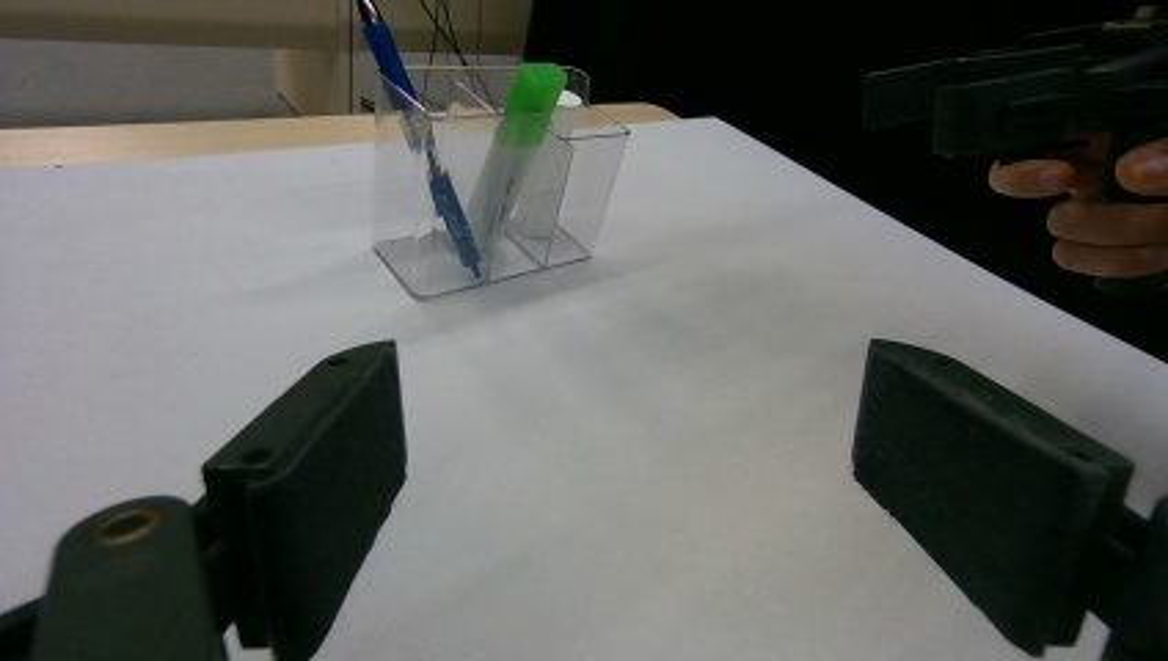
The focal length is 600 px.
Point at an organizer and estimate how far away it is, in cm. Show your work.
Location: (530, 194)
Endpoints: (376, 183), (612, 183)
Span in the image = 612 − 376 = 236 px
Physical span ≈ 13.1 cm
Depth = focal length × physical span / span in the image = 600 × 13.1 / 236 = 33.3 cm
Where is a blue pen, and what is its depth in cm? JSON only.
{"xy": [420, 136], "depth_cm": 27.0}
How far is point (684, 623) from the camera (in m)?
0.215
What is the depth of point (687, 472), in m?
0.271
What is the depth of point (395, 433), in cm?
9.1
